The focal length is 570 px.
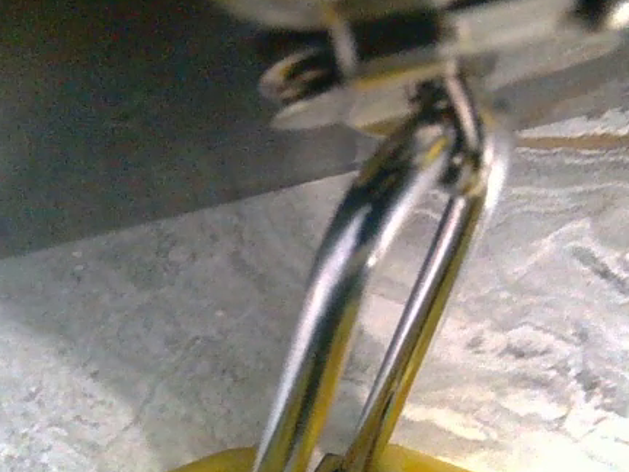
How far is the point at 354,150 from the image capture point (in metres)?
0.08

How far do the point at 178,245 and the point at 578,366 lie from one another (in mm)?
69

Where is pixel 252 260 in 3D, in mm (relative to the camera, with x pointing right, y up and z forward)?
(-10, -4, 95)

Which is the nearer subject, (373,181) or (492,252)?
(373,181)

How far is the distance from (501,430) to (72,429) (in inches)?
2.86

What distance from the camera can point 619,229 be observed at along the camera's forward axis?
0.306 feet

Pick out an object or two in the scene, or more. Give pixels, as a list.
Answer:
- thin polished silver shackle (408, 337)

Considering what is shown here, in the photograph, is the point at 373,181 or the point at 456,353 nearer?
the point at 373,181

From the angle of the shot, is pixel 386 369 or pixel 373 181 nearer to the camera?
pixel 373 181

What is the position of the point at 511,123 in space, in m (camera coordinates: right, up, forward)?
(0.030, 0.017, 0.088)

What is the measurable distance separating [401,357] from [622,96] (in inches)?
2.05

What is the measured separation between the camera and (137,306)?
0.314 feet

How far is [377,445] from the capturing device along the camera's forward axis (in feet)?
0.27

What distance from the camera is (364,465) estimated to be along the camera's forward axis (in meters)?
0.08

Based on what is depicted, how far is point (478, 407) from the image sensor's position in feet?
0.30

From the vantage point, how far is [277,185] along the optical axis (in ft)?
0.30

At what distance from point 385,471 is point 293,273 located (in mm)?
34

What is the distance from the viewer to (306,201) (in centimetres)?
9.5
